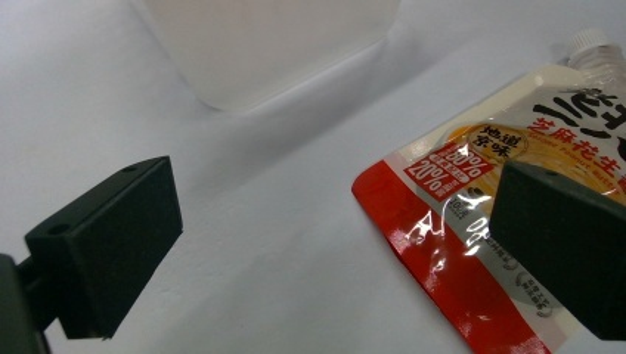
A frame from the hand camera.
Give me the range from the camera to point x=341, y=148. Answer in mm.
161 millimeters
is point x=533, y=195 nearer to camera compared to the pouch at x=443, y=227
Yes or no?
Yes
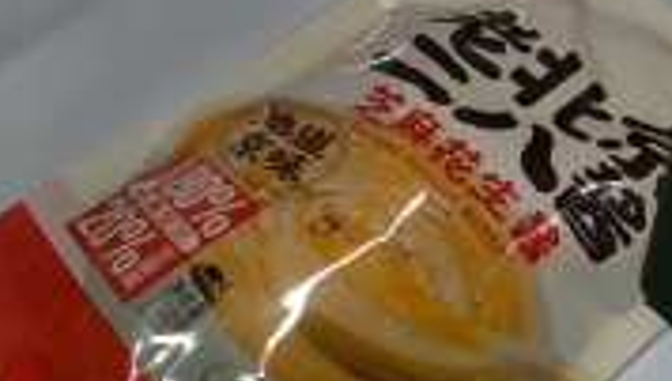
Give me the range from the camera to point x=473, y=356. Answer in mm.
142 millimeters
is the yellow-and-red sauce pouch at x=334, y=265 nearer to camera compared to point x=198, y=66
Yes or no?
Yes
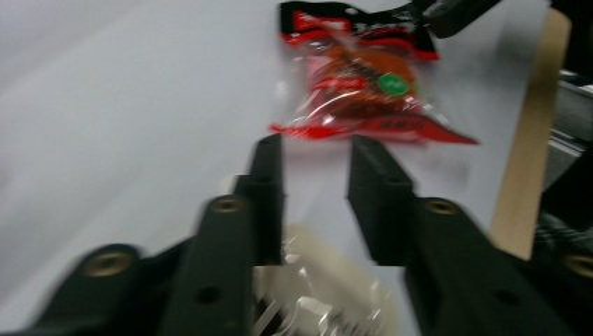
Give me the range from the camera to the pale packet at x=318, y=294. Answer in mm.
119 millimeters
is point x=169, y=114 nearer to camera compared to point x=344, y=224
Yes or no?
No
